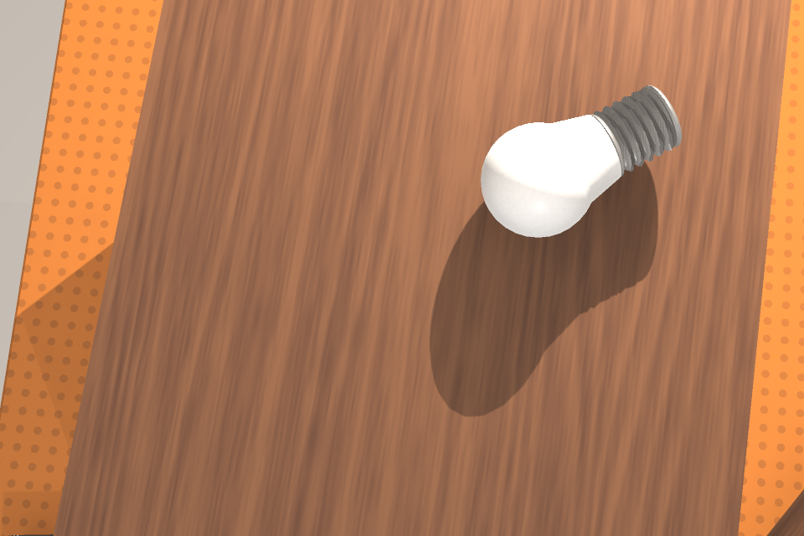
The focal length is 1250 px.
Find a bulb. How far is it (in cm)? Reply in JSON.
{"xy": [573, 162], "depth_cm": 43.7}
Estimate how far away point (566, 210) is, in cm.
44.0
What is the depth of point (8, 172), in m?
1.514
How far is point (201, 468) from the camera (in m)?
0.455
